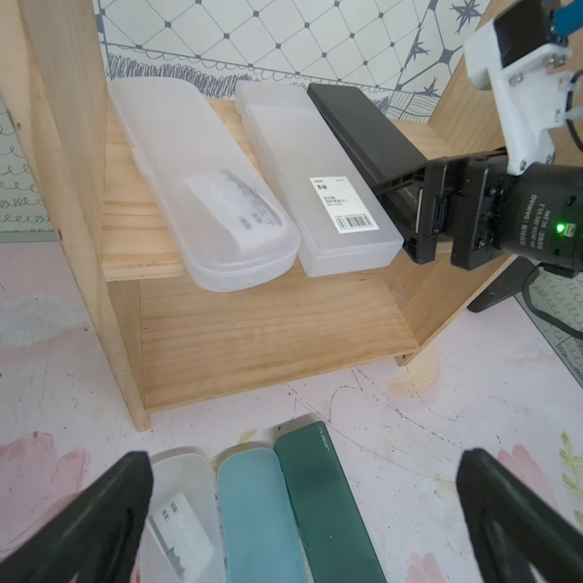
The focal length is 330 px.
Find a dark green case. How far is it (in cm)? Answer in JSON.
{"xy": [332, 529], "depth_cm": 36.0}
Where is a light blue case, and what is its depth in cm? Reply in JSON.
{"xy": [260, 531], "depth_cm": 35.1}
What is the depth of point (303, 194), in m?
0.228
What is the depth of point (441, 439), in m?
0.481
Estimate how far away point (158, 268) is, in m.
0.198
